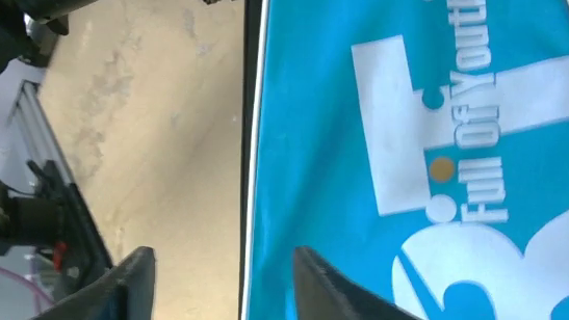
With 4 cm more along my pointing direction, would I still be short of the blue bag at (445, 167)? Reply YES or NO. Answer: YES
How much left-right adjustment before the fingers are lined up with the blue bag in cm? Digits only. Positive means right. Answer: 10.9
